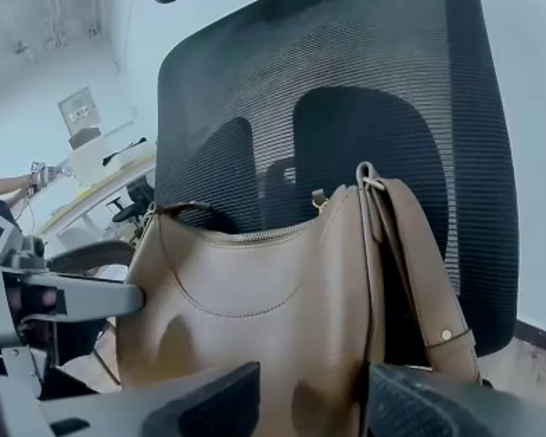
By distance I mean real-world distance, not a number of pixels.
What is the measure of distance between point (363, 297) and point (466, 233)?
4.38 inches

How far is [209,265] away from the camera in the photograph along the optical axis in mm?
161

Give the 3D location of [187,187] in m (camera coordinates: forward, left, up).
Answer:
(0.295, 0.119, 0.044)

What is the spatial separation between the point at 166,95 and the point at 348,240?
437 millimetres

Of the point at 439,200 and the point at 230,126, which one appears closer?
the point at 439,200

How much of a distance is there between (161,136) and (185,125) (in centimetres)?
6.2

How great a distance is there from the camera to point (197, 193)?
0.930ft

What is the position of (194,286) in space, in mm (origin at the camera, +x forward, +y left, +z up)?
(160, 64, -52)

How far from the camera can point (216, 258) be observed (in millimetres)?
160

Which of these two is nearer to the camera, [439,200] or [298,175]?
[439,200]

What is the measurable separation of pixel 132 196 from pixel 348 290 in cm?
312.9

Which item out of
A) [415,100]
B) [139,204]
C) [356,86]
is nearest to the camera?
[415,100]

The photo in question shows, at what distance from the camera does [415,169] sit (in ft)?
0.481

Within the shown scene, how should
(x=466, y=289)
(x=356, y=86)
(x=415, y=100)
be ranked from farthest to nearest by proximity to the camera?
(x=356, y=86)
(x=415, y=100)
(x=466, y=289)

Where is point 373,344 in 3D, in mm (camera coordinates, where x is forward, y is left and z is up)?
(81, -48, -60)

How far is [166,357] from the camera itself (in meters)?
0.145

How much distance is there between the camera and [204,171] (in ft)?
0.920

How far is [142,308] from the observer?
0.534ft

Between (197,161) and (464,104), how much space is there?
11.89 inches

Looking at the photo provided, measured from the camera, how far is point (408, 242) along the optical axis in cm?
9.8

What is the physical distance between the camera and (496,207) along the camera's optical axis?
0.339 feet

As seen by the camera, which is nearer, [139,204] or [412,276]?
[412,276]

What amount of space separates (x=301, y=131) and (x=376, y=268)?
0.532 feet
